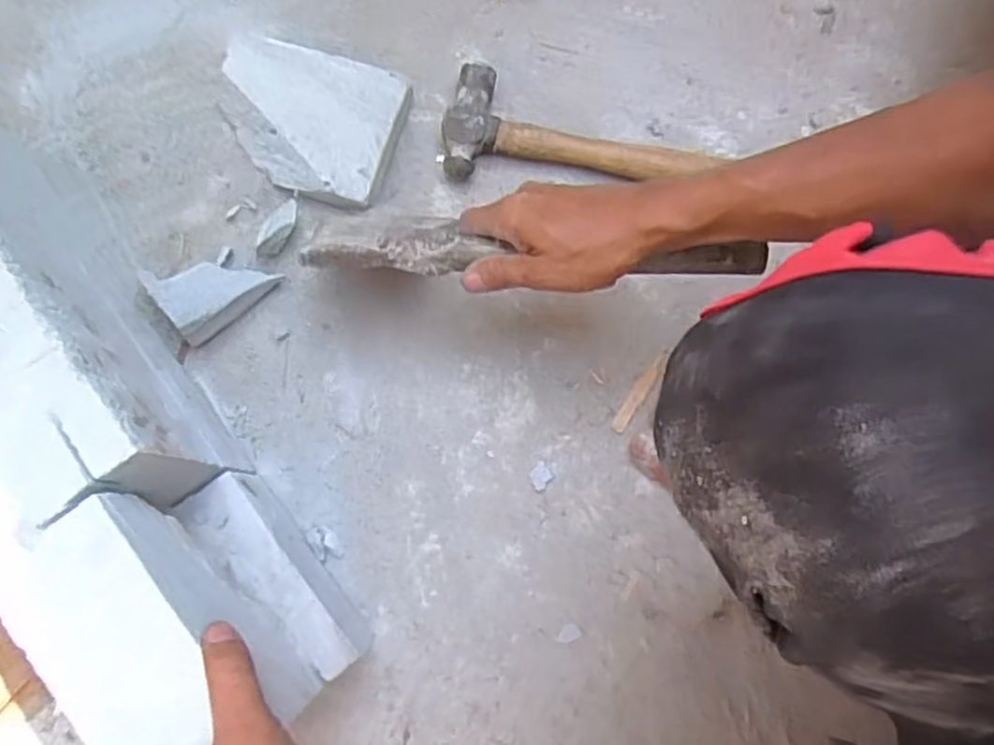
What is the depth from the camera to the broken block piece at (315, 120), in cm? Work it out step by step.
Edge pixels: (221, 68), (406, 119)
Actual span across the line of sight ≈ 16.1 cm
Span in the image = √((406 - 221)² + (119 - 68)²) = 192 px
Focal length ≈ 740 px
Distance from the camera = focal length × actual span / span in the image = 740 × 16.1 / 192 = 62.1 cm
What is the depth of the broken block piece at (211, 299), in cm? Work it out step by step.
Edge pixels: (139, 277), (283, 277)
Actual span across the line of sight ≈ 11.4 cm
Span in the image = 283 - 139 = 144 px
Distance from the camera = focal length × actual span / span in the image = 740 × 11.4 / 144 = 58.6 cm
